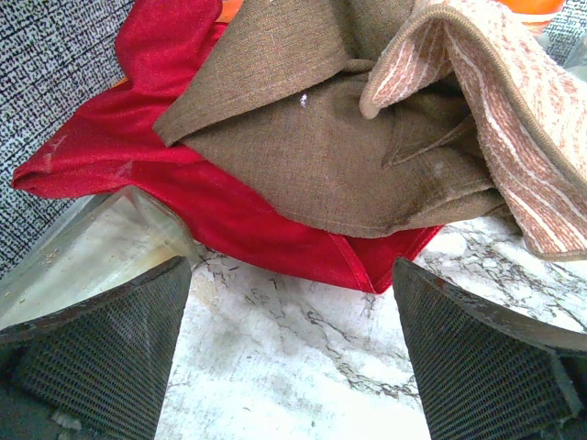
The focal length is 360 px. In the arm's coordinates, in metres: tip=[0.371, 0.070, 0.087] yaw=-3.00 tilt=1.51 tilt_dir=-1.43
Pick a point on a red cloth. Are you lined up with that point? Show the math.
Red cloth: at (106, 150)
Going straight down, the gripper lands at: (278, 332)
Offset right in the picture ≈ -0.121 m
Offset up in the picture ≈ 0.111 m
Picture right, in the arm's axes = (cos(yaw), sin(yaw)) = (cos(-3.00), sin(-3.00)) = (-0.990, -0.141)
Picture up, in the arm's axes = (-sin(yaw), cos(yaw)) = (0.141, -0.990)
Move = offset right * picture right + offset up * picture up = -0.121 * (-0.990, -0.141) + 0.111 * (0.141, -0.990) = (0.135, -0.093) m
Target = tip + move = (0.371, 0.070) + (0.135, -0.093) = (0.506, -0.023) m
Distance to move = sqrt(0.135^2 + (-0.093)^2) = 0.164 m
Lined up (within 0.02 m)? 0.164 >= 0.02, so no
